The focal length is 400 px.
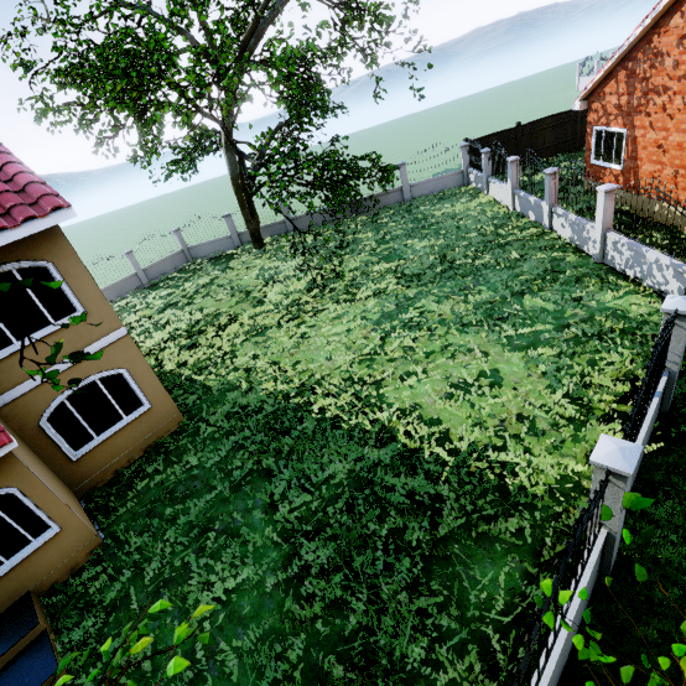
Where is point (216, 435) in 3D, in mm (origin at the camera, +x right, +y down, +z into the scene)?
(-3476, 2531, 10643)

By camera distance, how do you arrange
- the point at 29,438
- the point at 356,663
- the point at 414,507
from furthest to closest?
the point at 29,438
the point at 414,507
the point at 356,663

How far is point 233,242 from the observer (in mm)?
26765

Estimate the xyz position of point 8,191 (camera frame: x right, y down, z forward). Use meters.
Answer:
(-6.93, -3.13, 8.06)

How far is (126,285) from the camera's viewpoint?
24.8m

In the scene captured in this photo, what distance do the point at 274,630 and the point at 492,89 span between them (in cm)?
8454

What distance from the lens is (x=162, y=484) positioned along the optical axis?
31.6 feet

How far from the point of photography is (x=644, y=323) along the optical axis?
33.3 ft

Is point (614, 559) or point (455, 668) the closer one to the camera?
point (455, 668)

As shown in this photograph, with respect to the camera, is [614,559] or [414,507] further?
[414,507]

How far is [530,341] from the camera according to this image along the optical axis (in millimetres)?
10847

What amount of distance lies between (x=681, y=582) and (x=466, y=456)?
11.5 ft

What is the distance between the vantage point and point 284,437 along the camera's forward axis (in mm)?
10045

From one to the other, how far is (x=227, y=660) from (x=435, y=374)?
7592 mm

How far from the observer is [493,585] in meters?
6.25

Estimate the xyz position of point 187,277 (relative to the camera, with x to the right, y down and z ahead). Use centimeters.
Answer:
(-943, -390, 2380)

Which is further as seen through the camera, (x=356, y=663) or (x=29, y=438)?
(x=29, y=438)

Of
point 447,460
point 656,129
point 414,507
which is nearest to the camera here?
point 414,507

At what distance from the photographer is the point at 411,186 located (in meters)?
24.7

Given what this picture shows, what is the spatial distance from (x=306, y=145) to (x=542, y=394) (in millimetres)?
12389

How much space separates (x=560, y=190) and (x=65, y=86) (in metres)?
22.8

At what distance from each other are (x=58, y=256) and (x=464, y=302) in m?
11.3

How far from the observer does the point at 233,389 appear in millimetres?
12502
